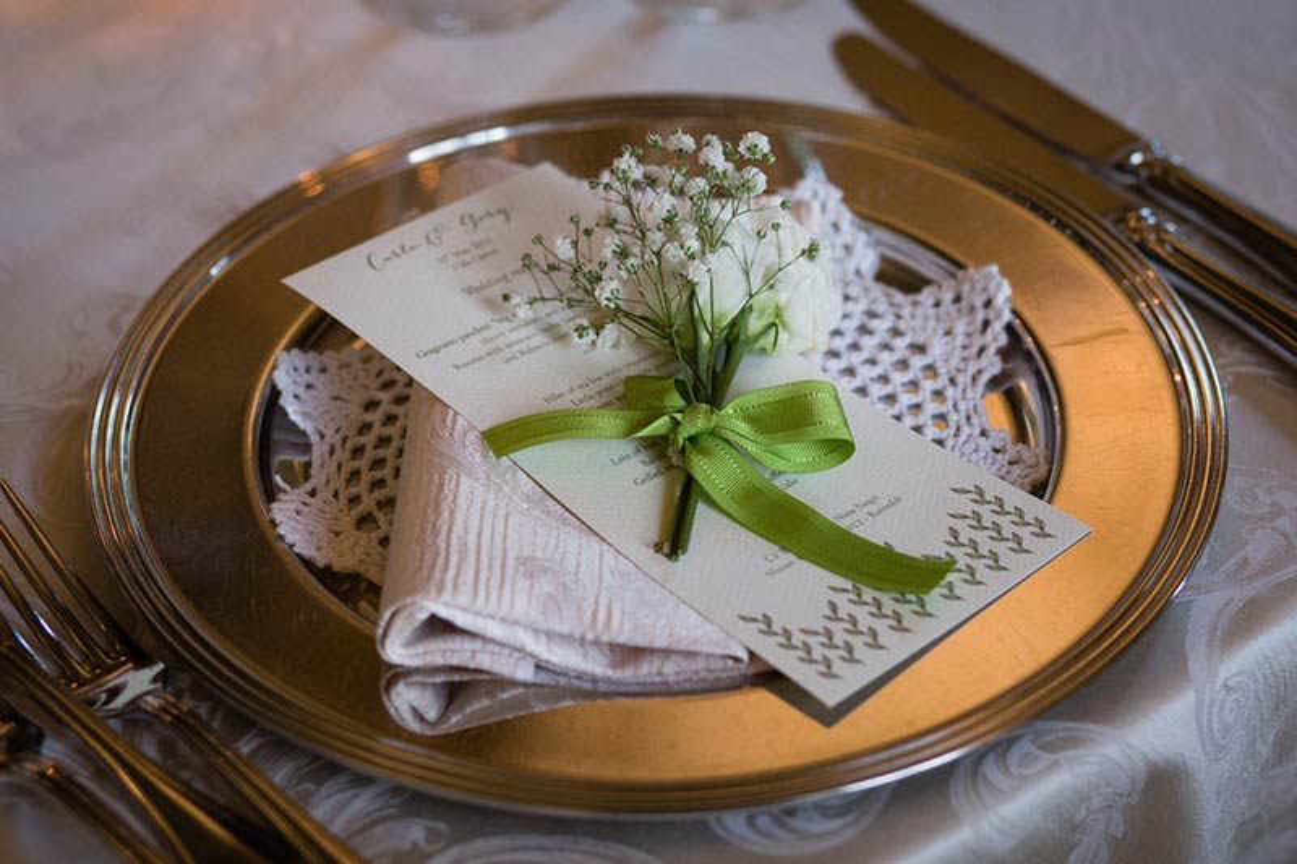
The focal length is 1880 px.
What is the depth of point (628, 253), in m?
0.502
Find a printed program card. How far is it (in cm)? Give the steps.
Pixel: (636, 483)
Edges: (351, 250), (973, 613)
Size in pixels = sqrt((973 - 351)**2 + (613 - 250)**2) = 720 px
Actual size ~ 19.0 cm
Depth = focal length * actual size / size in pixels = 1880 * 19.0 / 720 = 49.6 cm
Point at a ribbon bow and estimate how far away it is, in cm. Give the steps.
Pixel: (733, 479)
Edges: (493, 427), (950, 563)
Size in pixels = sqrt((950 - 493)**2 + (563 - 427)**2) = 477 px
Actual size ~ 12.5 cm
Depth = focal length * actual size / size in pixels = 1880 * 12.5 / 477 = 49.3 cm
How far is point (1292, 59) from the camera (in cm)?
68.4
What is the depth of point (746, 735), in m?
0.437
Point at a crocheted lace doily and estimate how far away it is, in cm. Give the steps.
Pixel: (861, 355)
Edges: (278, 485), (1004, 329)
Size in pixels = sqrt((1004 - 278)**2 + (485 - 329)**2) = 743 px
Actual size ~ 21.2 cm
Depth = focal length * actual size / size in pixels = 1880 * 21.2 / 743 = 53.6 cm
